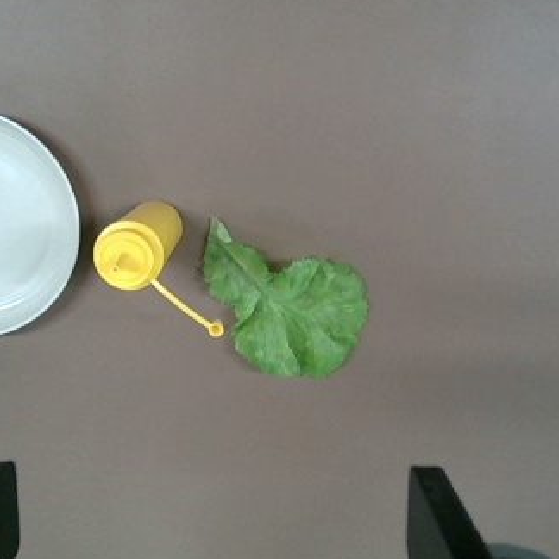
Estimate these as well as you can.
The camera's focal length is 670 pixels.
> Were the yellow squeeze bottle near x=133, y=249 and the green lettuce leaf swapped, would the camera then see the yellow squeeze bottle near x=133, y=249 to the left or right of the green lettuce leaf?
right
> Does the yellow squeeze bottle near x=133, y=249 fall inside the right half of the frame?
no
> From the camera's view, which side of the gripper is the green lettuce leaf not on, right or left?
left
